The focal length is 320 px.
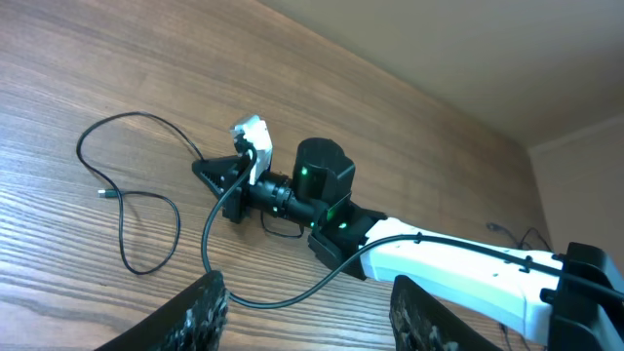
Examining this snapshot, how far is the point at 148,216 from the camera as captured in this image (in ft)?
1.37

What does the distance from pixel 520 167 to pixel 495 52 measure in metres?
0.43

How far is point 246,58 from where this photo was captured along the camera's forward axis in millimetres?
593

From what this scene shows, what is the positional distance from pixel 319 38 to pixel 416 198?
42.1 cm

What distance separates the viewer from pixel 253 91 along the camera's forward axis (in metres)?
0.57

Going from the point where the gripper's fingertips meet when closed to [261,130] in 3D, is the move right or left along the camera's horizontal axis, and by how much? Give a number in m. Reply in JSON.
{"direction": "left", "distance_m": 0.063}

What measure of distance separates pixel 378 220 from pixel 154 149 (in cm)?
32.7

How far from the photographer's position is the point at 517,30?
0.68 m

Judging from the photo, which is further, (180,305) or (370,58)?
(370,58)

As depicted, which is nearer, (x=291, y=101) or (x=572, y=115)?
(x=291, y=101)

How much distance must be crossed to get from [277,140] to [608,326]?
46.8 centimetres

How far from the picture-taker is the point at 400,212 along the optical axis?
655 mm

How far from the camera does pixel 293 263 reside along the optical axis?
49.8 centimetres

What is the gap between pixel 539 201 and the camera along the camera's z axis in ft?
3.21

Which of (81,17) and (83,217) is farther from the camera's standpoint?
(81,17)

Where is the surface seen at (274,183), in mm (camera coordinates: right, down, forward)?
(-50, 10, 414)

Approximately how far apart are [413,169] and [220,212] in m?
0.45

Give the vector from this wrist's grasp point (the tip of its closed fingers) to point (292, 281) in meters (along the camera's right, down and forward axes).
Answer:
(-0.029, 0.128, 0.391)

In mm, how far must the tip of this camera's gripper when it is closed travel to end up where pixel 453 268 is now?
241

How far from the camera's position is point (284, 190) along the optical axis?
409 millimetres

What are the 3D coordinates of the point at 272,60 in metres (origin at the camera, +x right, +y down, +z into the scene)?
(-0.079, -0.227, 0.623)

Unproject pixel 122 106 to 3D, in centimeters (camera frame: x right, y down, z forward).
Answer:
(-27.2, -10.0, 45.0)

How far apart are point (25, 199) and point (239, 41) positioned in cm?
41.5

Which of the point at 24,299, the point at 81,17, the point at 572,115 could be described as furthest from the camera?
the point at 572,115

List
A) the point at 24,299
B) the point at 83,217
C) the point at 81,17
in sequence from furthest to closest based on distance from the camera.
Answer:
1. the point at 81,17
2. the point at 83,217
3. the point at 24,299

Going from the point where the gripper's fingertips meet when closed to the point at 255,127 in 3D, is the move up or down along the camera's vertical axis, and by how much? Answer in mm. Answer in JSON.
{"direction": "up", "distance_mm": 94}

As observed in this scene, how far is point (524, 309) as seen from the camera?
250 mm
